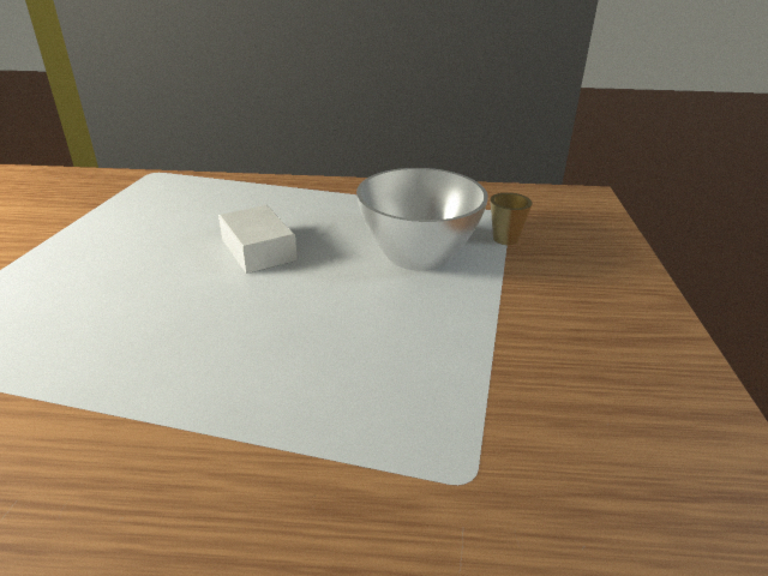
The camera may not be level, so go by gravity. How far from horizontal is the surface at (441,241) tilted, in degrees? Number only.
69
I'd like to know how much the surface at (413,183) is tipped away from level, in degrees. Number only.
74
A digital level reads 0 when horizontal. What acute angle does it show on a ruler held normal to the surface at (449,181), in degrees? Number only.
12
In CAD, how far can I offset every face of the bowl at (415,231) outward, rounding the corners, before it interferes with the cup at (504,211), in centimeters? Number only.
2.3
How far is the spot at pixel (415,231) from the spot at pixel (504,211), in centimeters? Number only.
13.3
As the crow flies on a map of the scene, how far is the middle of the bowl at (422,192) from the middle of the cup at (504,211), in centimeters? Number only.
11.0
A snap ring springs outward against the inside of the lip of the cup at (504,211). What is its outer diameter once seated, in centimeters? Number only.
3.7
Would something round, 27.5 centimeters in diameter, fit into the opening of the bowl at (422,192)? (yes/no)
No
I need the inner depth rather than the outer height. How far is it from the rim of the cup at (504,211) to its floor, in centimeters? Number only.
4.5
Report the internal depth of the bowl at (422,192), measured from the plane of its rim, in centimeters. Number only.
7.1
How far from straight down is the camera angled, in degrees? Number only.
57
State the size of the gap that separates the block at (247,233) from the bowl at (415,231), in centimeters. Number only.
7.4
